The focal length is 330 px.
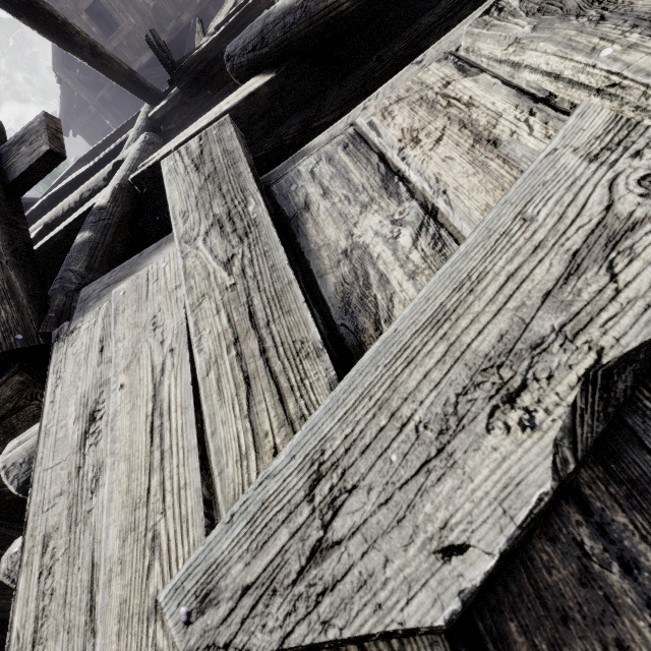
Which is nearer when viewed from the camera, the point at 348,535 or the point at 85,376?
the point at 348,535

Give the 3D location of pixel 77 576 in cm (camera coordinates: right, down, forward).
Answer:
(-85, 86, 112)

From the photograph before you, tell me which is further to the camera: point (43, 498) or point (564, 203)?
point (43, 498)

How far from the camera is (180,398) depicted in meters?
1.20

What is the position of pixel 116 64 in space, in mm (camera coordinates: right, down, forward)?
(-3996, -4988, 6223)

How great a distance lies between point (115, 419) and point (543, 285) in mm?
1562

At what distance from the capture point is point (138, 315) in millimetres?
1546

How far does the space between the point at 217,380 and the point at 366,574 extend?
71 cm

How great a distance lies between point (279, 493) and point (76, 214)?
14.6 feet

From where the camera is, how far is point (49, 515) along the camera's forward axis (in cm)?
130

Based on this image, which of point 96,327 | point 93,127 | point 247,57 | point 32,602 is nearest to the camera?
point 32,602

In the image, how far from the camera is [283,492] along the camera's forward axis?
2.71 ft

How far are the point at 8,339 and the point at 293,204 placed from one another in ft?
5.96

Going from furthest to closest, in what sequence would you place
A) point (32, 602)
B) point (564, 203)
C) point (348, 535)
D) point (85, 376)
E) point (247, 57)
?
point (247, 57) → point (85, 376) → point (32, 602) → point (564, 203) → point (348, 535)

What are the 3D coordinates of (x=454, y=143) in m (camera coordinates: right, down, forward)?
(0.47, -0.66, 1.19)

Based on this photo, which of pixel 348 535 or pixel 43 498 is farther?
pixel 43 498

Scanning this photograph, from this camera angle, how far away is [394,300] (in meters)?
1.02

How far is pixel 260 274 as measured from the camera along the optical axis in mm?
1215

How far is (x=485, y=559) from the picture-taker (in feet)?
1.90

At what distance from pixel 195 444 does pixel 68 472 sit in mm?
723

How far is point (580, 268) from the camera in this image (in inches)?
28.8

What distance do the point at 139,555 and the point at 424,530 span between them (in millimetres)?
913

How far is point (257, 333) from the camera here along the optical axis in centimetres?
110
